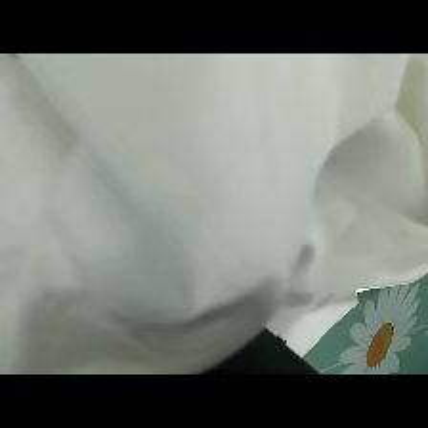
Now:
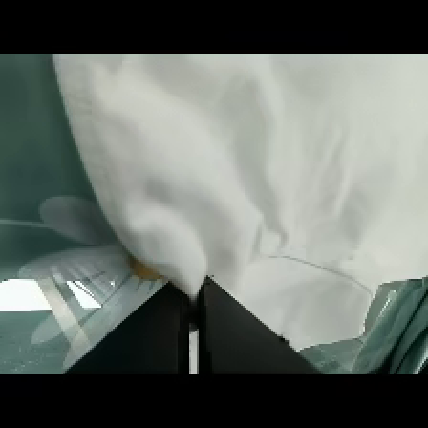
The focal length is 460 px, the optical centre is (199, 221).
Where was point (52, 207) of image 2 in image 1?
out of view
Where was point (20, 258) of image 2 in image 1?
out of view
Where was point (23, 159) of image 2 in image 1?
out of view
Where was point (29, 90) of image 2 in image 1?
out of view
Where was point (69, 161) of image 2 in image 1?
out of view
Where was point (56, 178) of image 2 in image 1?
out of view
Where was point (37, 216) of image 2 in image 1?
out of view
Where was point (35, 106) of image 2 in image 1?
out of view
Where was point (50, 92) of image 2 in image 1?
out of view
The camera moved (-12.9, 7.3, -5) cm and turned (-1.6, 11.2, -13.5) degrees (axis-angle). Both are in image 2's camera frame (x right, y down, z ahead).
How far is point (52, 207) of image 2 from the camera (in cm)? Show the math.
In image 1: out of view, so can't triangulate
Estimated depth ≈ 13.7 cm
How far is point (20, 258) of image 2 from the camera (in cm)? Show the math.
In image 1: out of view, so can't triangulate
Estimated depth ≈ 13.9 cm
